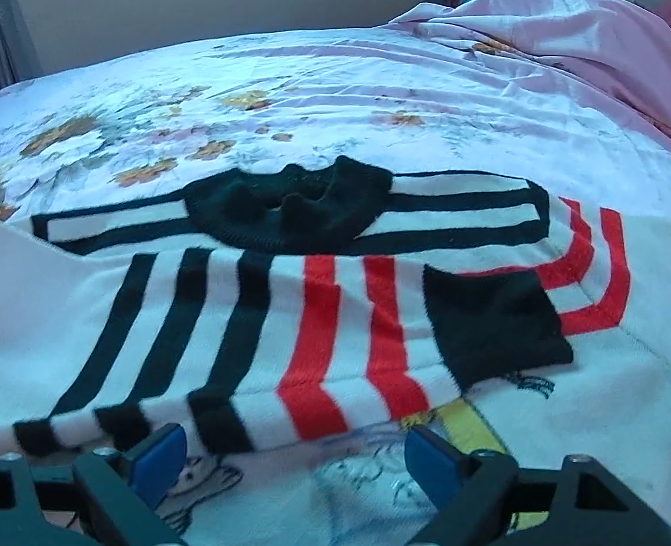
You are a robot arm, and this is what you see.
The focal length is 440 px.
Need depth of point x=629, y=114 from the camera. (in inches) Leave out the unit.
20.8

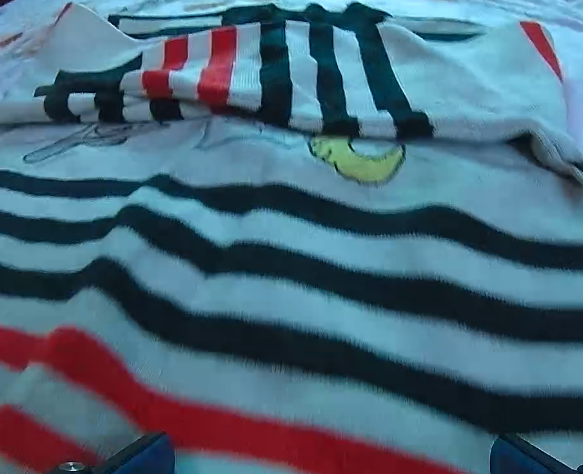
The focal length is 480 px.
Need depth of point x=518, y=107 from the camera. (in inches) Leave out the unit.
10.5

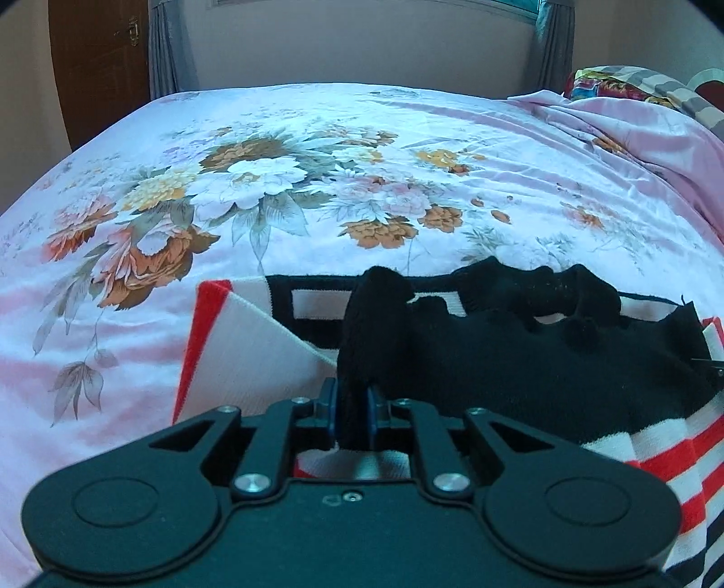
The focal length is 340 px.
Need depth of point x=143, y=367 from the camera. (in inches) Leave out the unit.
7.2

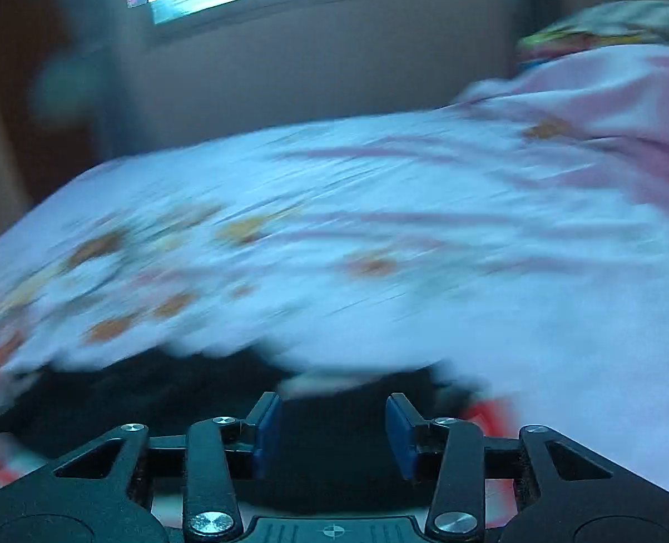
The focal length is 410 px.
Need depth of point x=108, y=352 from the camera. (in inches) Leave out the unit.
13.2

